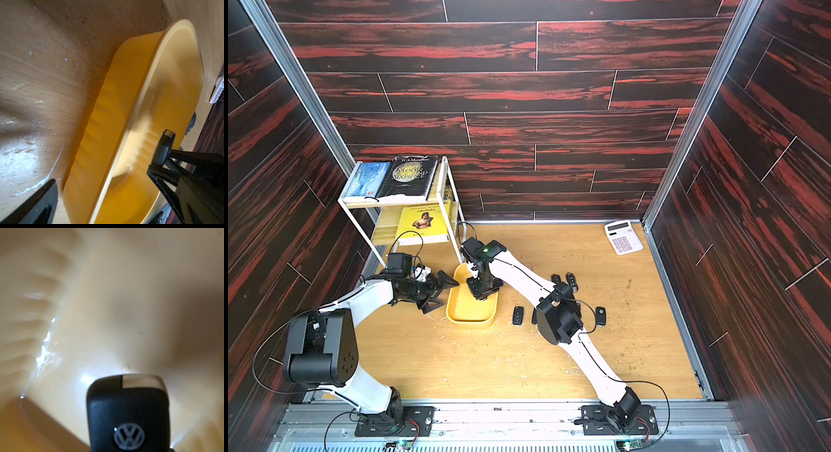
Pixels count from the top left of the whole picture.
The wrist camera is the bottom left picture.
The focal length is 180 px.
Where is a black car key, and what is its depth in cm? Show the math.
Pixel: (129, 443)
Opposite edges: (90, 441), (169, 435)
Span in pixels = sqrt((169 - 90)^2 + (441 - 435)^2) = 79 px
Actual span: about 3.1 cm
Depth = focal length * actual span / span in pixels = 180 * 3.1 / 79 = 7.1 cm
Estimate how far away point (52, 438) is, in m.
0.165
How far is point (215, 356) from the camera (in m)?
0.120
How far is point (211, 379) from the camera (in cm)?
12.4
